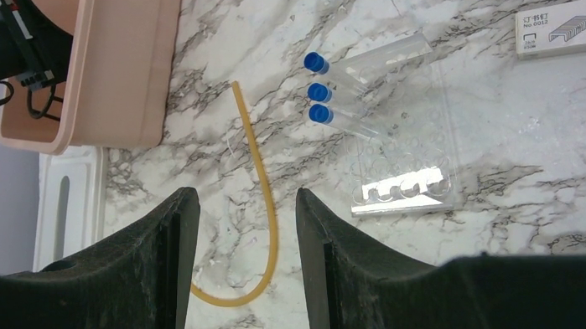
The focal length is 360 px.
Question: Which of the small white box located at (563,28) or the amber rubber tube is nearest the gripper's fingertips?
Answer: The small white box.

